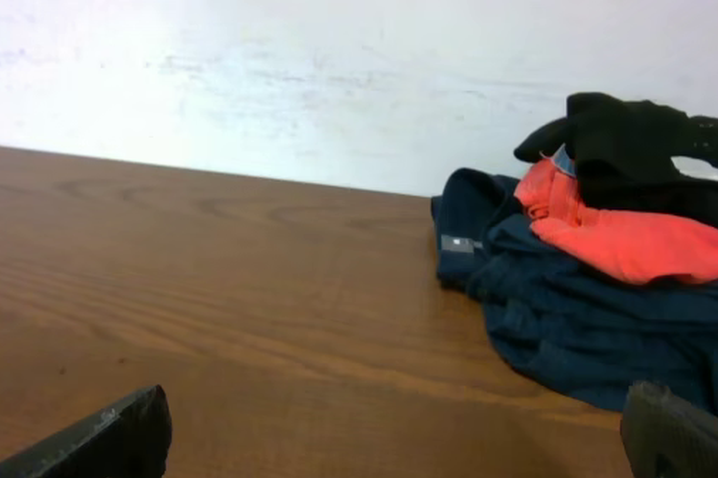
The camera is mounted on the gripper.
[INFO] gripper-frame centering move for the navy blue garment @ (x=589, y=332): right: 0.147 m, down: 0.125 m
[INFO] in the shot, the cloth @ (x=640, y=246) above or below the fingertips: above
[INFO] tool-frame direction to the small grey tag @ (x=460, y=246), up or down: down
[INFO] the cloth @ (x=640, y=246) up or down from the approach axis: down
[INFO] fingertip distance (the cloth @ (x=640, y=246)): 0.294 m
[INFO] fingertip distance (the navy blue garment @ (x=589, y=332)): 0.290 m
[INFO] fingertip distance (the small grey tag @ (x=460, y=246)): 0.338 m
